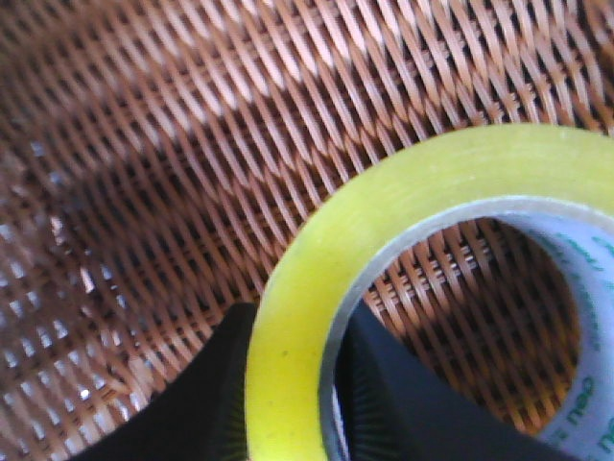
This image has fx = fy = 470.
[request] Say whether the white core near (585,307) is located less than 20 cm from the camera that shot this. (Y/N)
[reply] Y
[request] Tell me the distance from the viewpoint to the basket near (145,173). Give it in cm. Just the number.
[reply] 15.7
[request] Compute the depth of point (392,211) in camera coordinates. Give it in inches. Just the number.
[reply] 3.5
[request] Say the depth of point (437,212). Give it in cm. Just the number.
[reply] 9.0
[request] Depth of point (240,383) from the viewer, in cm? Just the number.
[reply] 8.4
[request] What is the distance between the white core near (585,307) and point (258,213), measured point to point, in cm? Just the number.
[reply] 10.2
